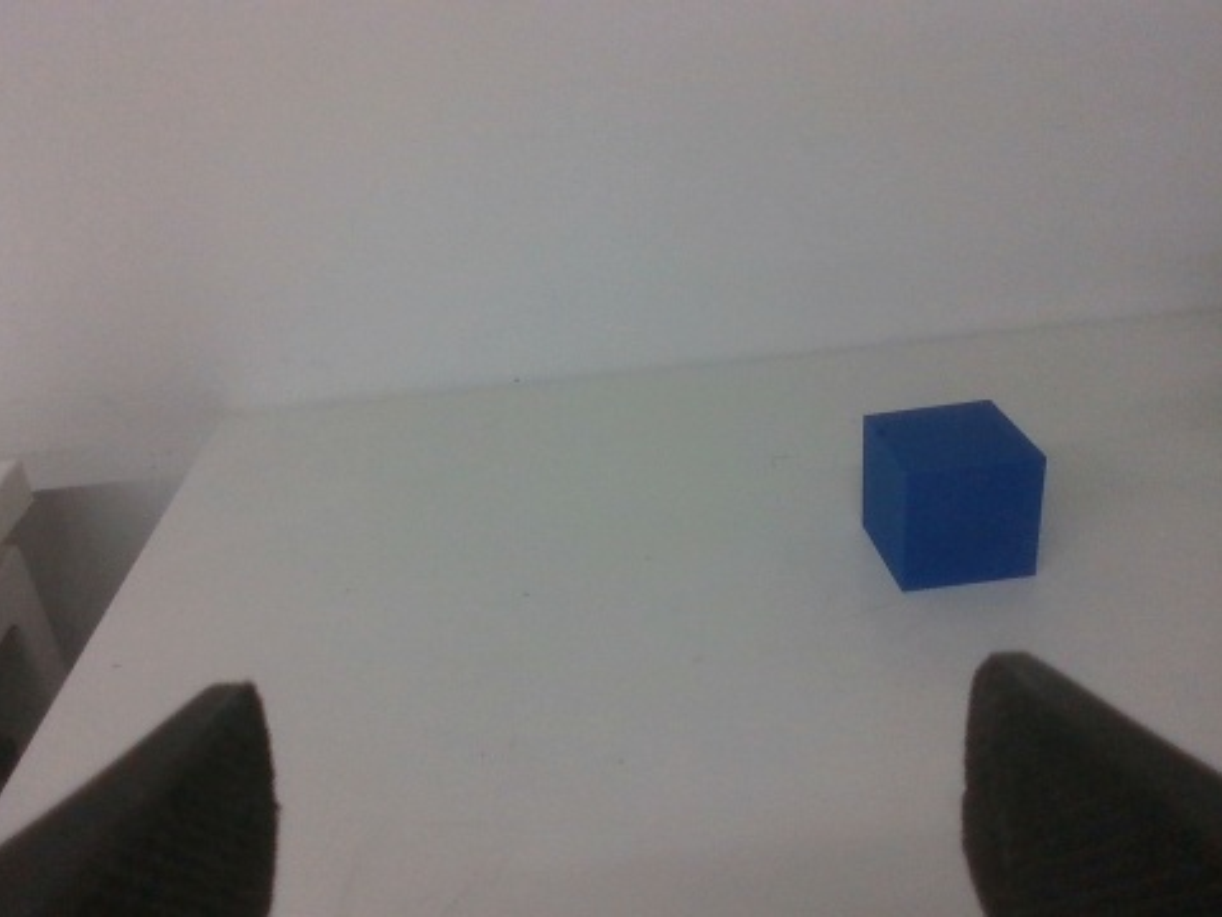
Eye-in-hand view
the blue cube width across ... 2.7 inches.
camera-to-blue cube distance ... 16.6 inches.
